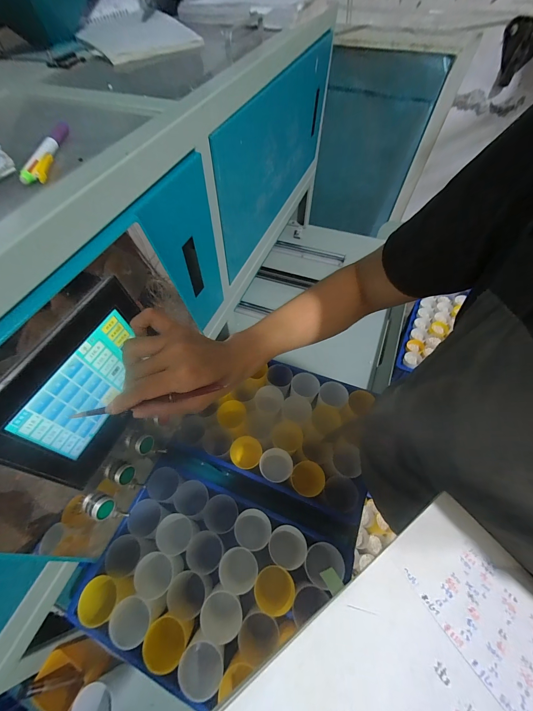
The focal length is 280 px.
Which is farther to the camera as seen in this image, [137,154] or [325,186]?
[325,186]

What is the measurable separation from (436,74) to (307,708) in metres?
1.53

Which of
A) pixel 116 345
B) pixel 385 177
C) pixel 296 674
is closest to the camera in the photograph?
pixel 296 674

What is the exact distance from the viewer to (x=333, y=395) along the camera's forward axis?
1.981 feet

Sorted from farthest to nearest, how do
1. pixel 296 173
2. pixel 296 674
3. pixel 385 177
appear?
pixel 385 177 > pixel 296 173 > pixel 296 674

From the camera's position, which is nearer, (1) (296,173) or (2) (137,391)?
(2) (137,391)

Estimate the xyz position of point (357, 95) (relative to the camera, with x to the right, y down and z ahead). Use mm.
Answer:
(319, -932, 1073)

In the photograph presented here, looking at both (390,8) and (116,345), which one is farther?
(390,8)

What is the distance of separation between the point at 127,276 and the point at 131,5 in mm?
720

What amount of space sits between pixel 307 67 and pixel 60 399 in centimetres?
89.1

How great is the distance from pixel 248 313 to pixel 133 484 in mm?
661

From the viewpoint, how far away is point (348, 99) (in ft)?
3.52

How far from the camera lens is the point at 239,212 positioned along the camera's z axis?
1.940 feet

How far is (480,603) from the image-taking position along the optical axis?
18.9 cm

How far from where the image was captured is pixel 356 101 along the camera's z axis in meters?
1.08

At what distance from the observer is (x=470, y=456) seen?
0.23 metres

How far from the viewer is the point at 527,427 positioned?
18.6 cm

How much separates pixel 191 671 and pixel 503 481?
0.56m

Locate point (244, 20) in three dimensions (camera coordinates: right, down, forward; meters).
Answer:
(-0.052, -0.694, 0.616)

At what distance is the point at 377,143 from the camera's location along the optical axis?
3.849 ft

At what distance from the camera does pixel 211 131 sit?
0.43 metres

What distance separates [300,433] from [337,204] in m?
1.14

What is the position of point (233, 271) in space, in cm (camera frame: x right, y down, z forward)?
(-8.3, -19.0, 65.3)
